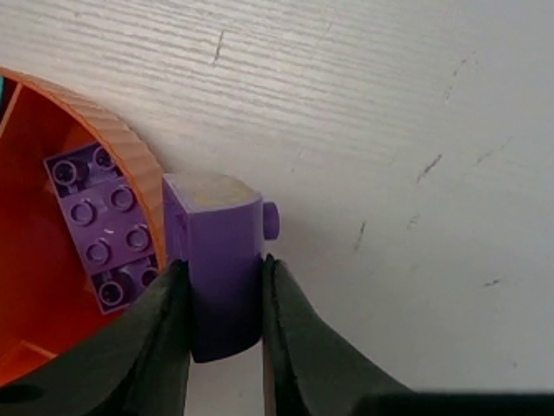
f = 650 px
The real-world distance between the surface at (5,42) and the surface at (286,58) is approximately 12.3 centimetres.
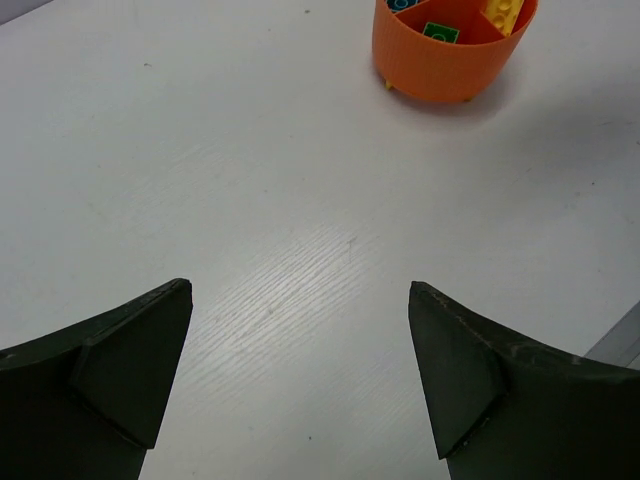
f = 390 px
The real-world distance between the surface at (362,358) and the surface at (534,227) is approximately 21.4 centimetres.
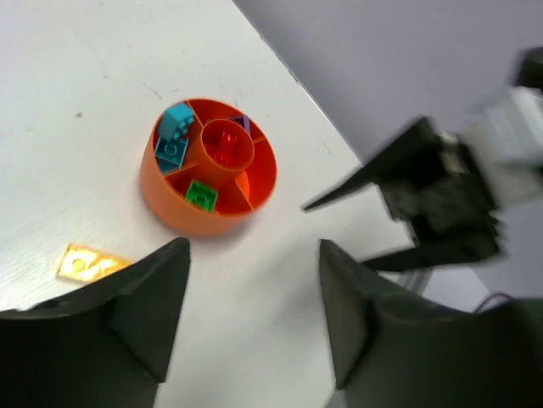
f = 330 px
The real-world distance between the surface at (501,129) and the surface at (92,114) is approximately 42.0 centimetres.
